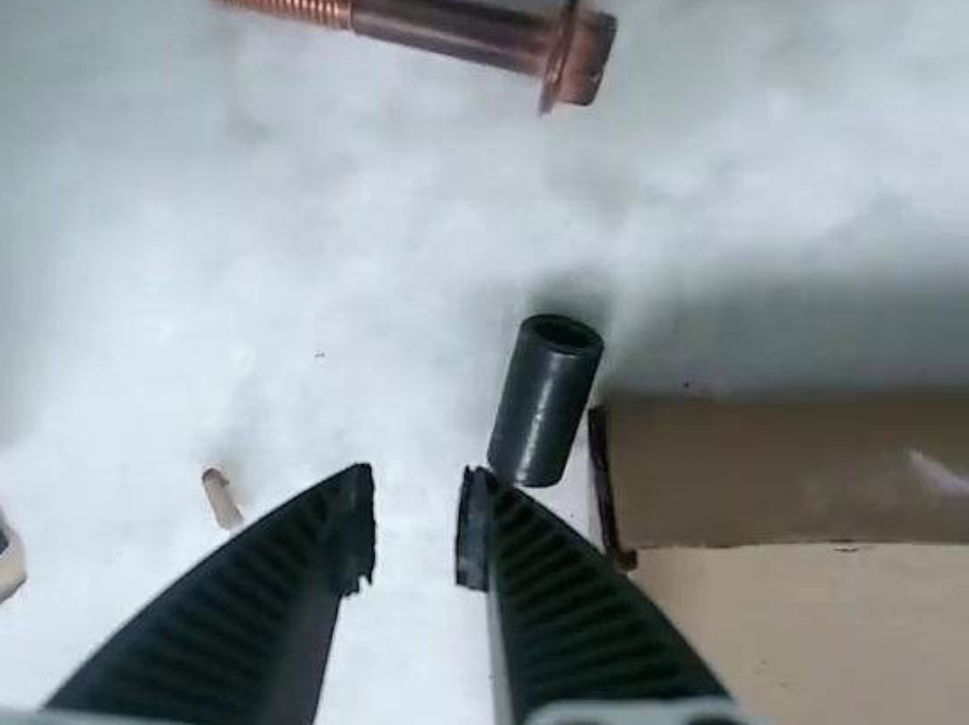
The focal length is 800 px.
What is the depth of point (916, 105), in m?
0.140
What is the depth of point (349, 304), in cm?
17.1
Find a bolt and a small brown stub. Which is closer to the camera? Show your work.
Bolt: at (411, 16), depth ≈ 13.4 cm
Small brown stub: at (219, 501), depth ≈ 19.6 cm
Depths: 13.4 < 19.6
Answer: bolt
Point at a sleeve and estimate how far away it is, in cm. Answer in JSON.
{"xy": [543, 398], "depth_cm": 15.9}
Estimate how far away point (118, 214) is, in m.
0.167
